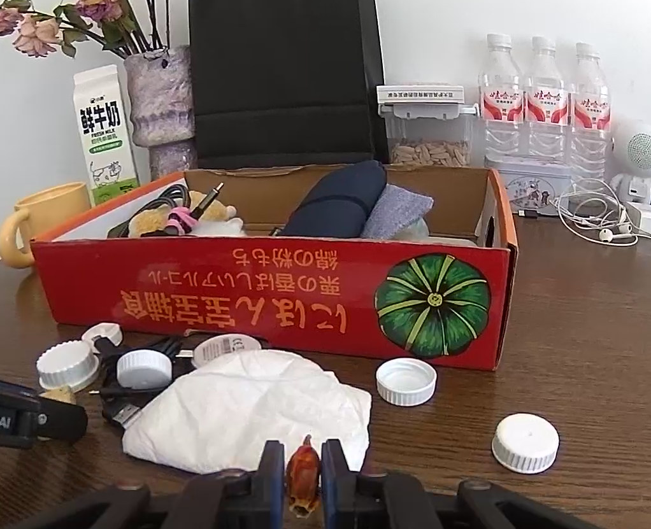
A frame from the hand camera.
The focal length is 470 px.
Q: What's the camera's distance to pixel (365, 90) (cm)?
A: 55.7 cm.
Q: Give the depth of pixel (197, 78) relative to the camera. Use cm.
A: 62.4 cm.
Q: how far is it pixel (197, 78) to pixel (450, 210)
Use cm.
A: 41.1 cm.
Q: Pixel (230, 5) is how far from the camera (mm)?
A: 577 mm.
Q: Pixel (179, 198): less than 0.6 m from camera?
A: Yes.
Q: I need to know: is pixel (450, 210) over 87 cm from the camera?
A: No.
